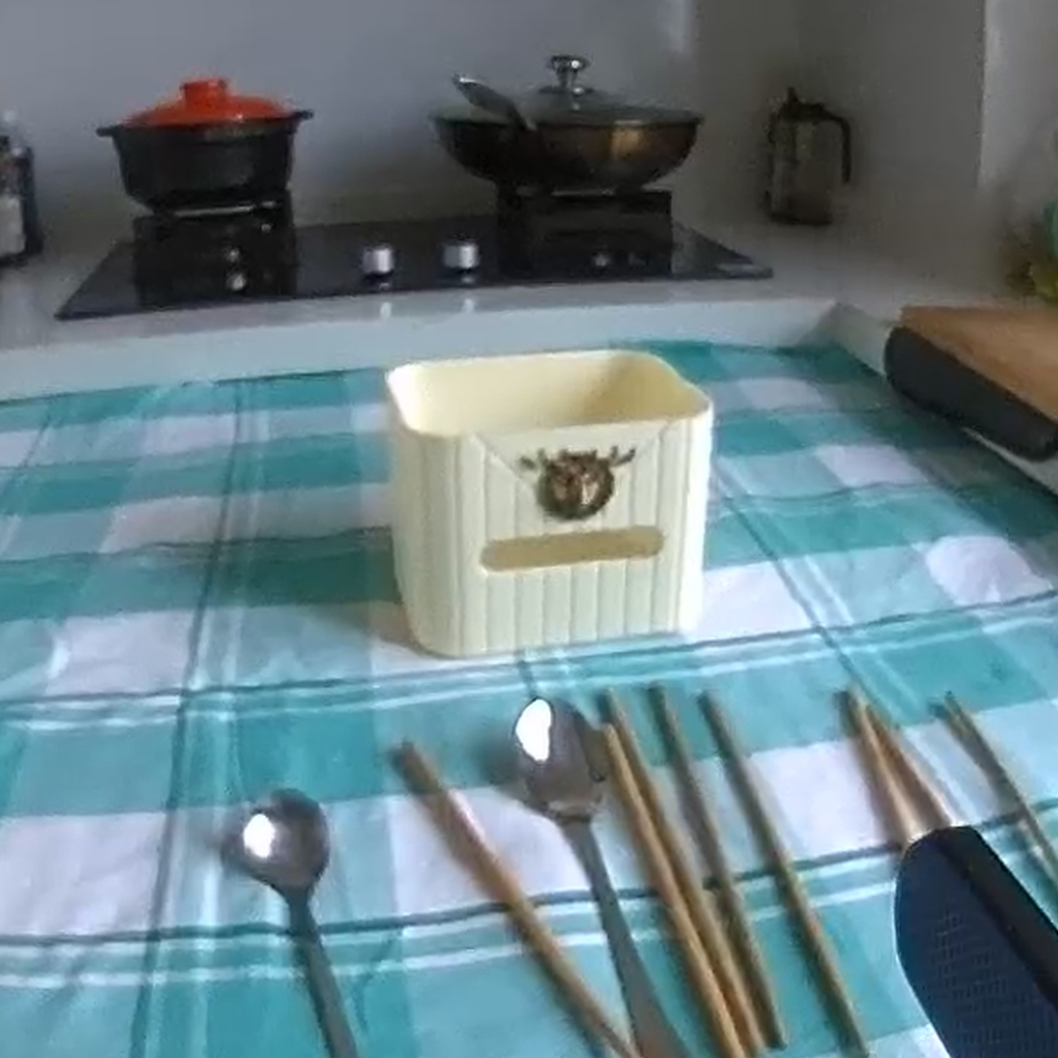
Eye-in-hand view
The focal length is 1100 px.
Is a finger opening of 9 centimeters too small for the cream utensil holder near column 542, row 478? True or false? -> true
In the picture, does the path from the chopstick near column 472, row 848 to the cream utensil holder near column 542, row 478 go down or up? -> up
